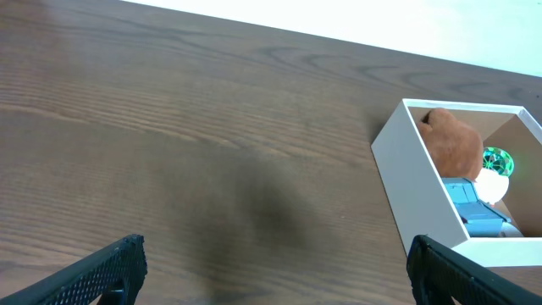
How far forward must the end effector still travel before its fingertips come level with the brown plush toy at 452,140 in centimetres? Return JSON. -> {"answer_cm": 23.8}
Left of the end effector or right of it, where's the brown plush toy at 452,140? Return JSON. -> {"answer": "right"}
